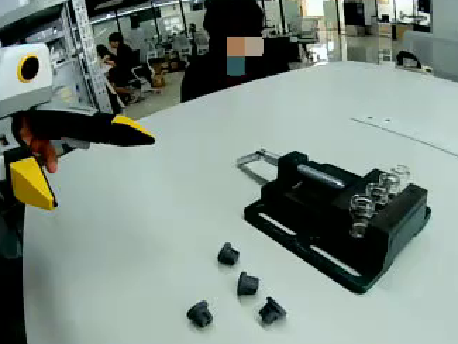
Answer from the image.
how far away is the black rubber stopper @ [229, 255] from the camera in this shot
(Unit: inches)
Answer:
roughly 10.1 inches
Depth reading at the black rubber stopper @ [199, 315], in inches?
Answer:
roughly 8.2 inches
